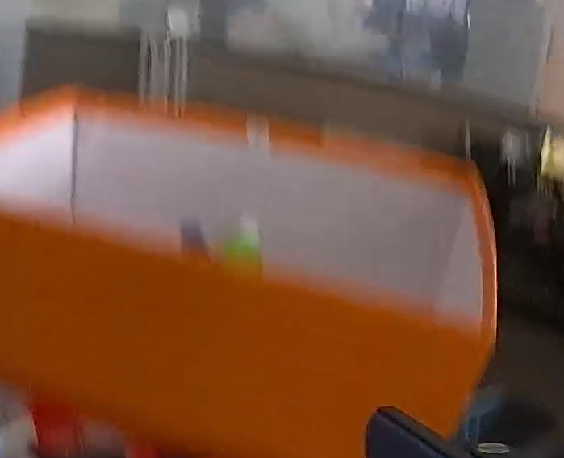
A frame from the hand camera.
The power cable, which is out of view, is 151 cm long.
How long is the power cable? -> The power cable is 151 cm long.
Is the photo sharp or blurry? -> The photo is blurry, as if the camera was moving.
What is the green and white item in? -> It is in the orange box.
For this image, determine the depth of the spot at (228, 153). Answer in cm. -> 40.3cm
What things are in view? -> There is an orange box with a pale interior, a green and white item, a small dark item, something red, and a dark gripper part at the bottom edge.
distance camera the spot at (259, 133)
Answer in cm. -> 39.3cm
